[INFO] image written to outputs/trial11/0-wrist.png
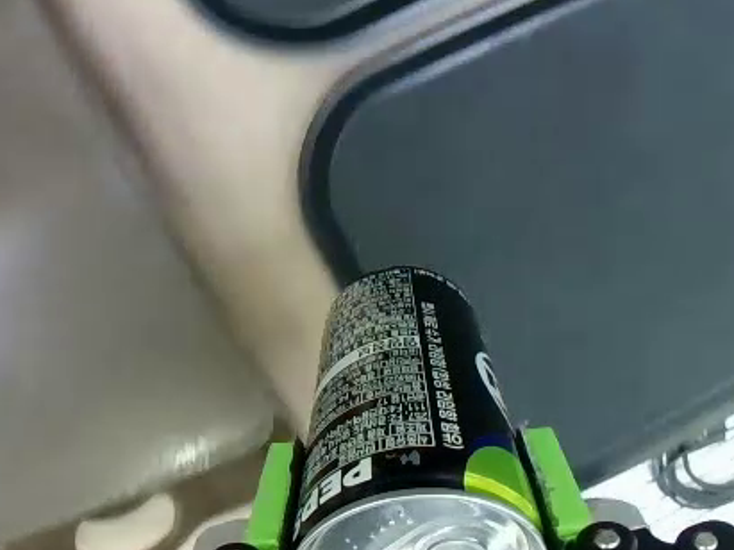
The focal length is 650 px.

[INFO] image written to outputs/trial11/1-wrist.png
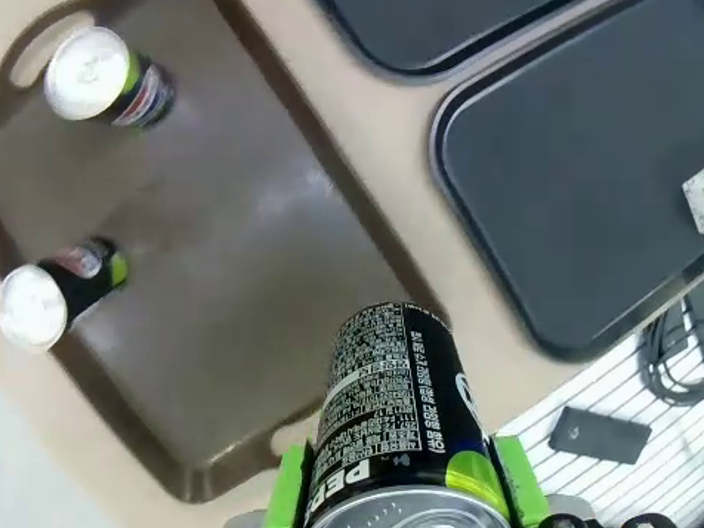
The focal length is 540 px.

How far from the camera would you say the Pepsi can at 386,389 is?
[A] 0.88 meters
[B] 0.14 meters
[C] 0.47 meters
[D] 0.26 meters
B
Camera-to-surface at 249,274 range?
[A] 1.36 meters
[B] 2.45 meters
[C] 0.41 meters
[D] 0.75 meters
C
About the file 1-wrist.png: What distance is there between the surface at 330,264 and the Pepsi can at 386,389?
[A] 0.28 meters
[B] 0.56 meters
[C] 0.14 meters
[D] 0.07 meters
A
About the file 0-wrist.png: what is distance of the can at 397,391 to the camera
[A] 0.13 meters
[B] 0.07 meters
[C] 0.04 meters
A
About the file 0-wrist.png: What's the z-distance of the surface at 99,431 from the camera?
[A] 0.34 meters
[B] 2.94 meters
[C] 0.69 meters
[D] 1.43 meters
A
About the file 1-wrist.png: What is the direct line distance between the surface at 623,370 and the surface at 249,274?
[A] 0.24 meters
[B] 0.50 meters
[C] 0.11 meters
B
